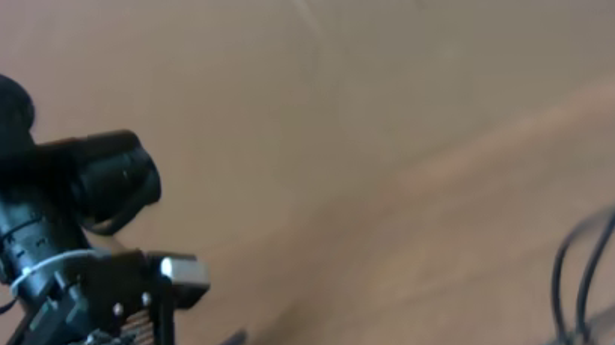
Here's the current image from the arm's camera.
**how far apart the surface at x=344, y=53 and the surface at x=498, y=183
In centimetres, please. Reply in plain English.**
The surface at x=344, y=53 and the surface at x=498, y=183 sit about 27.3 centimeters from each other.

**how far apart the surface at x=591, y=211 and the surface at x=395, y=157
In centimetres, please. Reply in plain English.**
The surface at x=591, y=211 and the surface at x=395, y=157 sit about 35.3 centimeters from each other.

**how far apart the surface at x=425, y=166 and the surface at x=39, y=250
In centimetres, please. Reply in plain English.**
The surface at x=425, y=166 and the surface at x=39, y=250 sit about 44.5 centimeters from each other.

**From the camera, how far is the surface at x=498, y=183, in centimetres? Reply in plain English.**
The estimated depth of the surface at x=498, y=183 from the camera is 49.2 centimeters.

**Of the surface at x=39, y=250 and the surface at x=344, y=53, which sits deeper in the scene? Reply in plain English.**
Of the surface at x=39, y=250 and the surface at x=344, y=53, the more remote from the camera is the surface at x=344, y=53.

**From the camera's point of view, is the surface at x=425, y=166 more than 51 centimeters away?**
Yes

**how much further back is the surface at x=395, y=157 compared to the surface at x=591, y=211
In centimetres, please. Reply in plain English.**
Relative to the surface at x=591, y=211, the surface at x=395, y=157 is further back by 33.5 centimeters.

